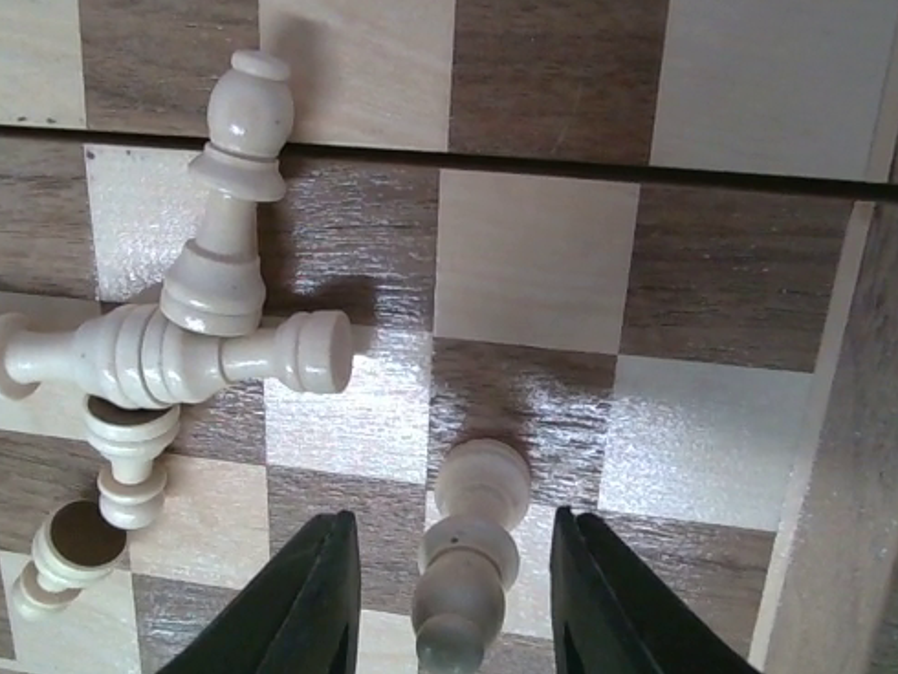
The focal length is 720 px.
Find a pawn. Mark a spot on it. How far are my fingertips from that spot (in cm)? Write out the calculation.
Where the fingertips would meet: at (453, 554), depth: about 9.5 cm
Pawn: at (468, 563), depth: about 10.2 cm
Forward = object depth - fingertip depth = 10.2 - 9.5 = 0.7 cm
Right of the fingertips: about 0.2 cm
Down from the fingertips: about 0.4 cm
Distance = sqrt(forward^2 + right^2 + down^2) = sqrt(0.7^2 + 0.2^2 + 0.4^2) = 0.8 cm
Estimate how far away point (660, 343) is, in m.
0.116
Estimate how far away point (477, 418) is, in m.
0.125
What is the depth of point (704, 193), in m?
0.108
